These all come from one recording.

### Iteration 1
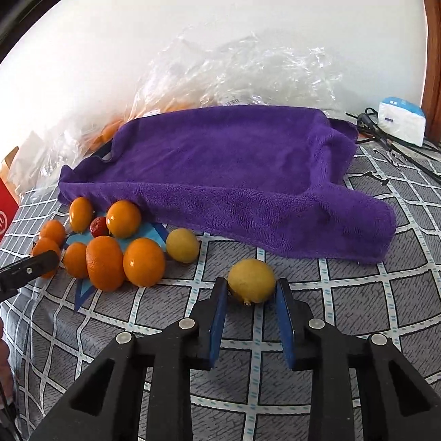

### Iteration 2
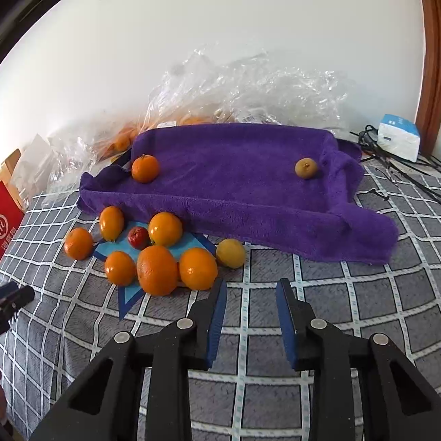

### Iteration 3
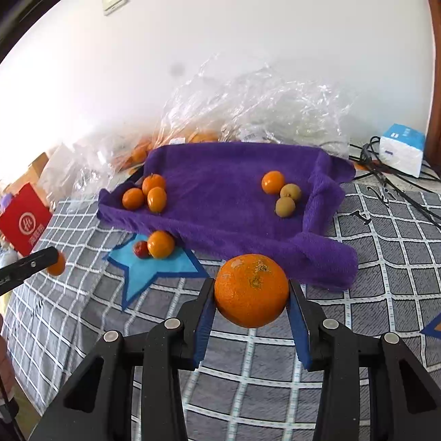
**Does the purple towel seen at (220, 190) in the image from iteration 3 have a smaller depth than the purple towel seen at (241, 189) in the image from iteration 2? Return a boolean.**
False

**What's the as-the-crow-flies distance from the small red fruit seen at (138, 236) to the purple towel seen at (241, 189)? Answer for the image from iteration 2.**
5.0 inches.

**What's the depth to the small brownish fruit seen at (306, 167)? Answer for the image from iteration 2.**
9.3 inches.

